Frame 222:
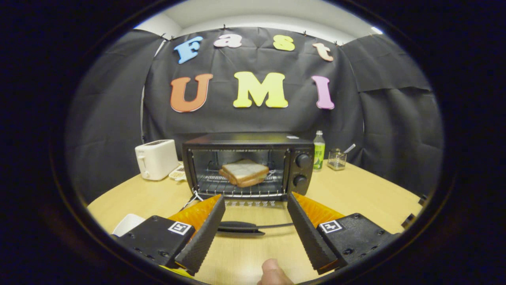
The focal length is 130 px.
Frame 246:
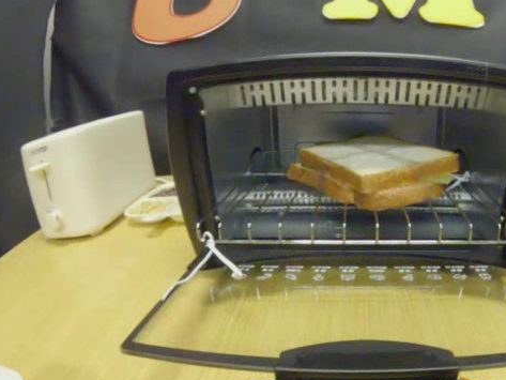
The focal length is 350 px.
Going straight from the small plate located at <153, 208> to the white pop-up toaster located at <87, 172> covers eleven centimetres.
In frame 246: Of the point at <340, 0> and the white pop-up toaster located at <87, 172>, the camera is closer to the white pop-up toaster located at <87, 172>.
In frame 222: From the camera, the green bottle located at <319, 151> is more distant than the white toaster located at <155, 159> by twelve centimetres.
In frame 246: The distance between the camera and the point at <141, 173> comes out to fifty-seven centimetres.
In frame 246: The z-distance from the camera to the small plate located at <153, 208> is forty-nine centimetres.
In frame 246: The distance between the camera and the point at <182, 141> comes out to twenty-seven centimetres.
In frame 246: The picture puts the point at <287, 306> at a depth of twenty-five centimetres.
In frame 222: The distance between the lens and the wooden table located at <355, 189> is thirty-four centimetres.
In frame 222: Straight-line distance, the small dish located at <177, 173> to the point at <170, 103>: fifty-nine centimetres.
